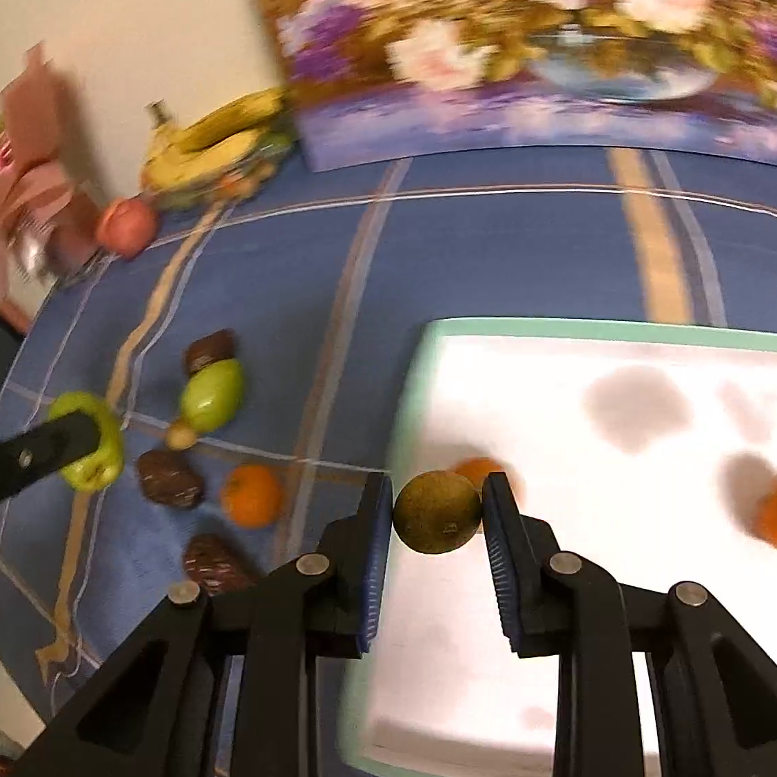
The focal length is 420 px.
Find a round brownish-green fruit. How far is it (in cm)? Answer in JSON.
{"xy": [435, 513], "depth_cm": 10.5}
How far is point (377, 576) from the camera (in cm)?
8.0
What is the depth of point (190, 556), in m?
0.19
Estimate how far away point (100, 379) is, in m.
0.32
